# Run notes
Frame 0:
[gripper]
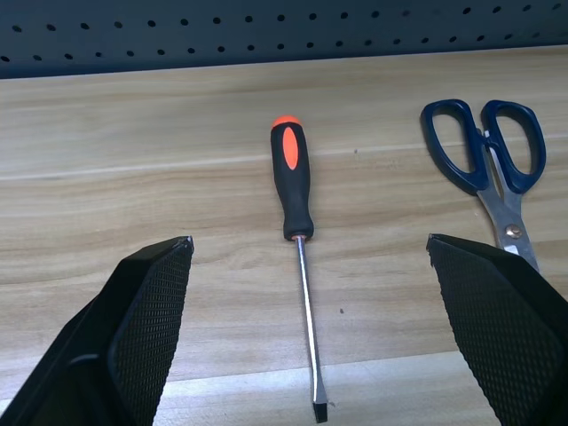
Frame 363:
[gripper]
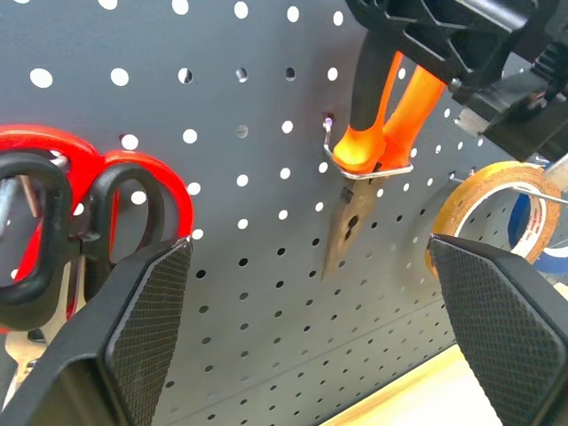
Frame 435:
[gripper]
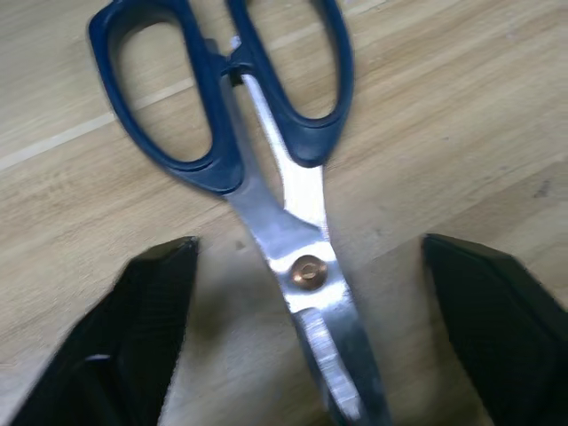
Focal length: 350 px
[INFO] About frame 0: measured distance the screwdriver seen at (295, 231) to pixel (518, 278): 15 cm
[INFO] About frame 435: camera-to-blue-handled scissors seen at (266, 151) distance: 11 cm
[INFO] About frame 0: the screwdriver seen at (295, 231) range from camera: 21 cm
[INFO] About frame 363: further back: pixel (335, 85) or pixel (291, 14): Pixel (335, 85)
